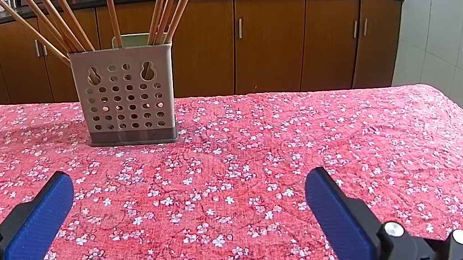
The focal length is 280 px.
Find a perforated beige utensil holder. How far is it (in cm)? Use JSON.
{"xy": [123, 86], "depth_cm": 34.8}
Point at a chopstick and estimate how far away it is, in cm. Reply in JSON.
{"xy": [151, 33], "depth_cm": 31.9}
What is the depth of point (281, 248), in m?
0.213
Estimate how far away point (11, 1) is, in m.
1.815
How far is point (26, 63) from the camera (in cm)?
153.9
